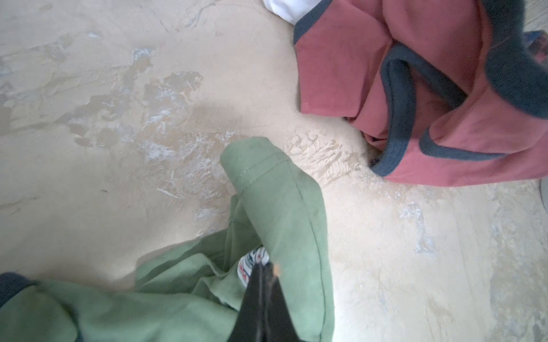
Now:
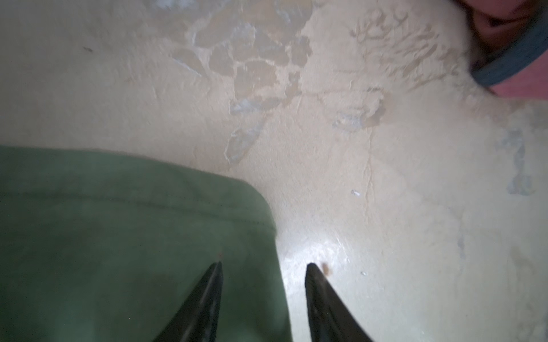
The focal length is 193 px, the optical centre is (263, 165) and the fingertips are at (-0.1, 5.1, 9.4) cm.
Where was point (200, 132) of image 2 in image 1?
[174, 236]
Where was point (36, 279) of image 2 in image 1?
out of view
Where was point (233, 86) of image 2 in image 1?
[198, 201]
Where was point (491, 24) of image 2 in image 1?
[373, 139]
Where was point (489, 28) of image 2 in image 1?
[372, 142]
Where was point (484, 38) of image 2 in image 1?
[373, 145]
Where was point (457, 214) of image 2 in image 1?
[375, 275]
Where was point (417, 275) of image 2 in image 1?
[348, 331]
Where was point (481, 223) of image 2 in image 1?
[397, 281]
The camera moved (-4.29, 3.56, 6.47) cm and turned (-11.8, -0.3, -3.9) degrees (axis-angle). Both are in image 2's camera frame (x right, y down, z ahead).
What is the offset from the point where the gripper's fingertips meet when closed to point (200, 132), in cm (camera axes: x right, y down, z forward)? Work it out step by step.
Same point in image 1: (174, 236)
Lens distortion: small, but non-square pixels can throw off triangulation
Depth ~ 11.5 cm
Right of the camera ~ -3.8 cm
Down from the camera ~ -1.8 cm
Offset = (right, down, depth) - fingertips = (-3.8, -1.8, 11.5) - (-0.1, 5.1, 9.4) = (-3.7, -6.9, 2.1) cm
Between the fingers? no
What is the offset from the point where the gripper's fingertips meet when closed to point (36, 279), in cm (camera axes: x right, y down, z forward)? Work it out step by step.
Same point in image 1: out of view, so can't triangulate
Depth ~ 9.3 cm
Right of the camera ~ -11.0 cm
Down from the camera ~ 5.2 cm
Offset = (right, down, depth) - fingertips = (-11.0, 5.2, 9.3) - (-0.1, 5.1, 9.4) = (-10.9, 0.1, -0.1) cm
Between the fingers? no
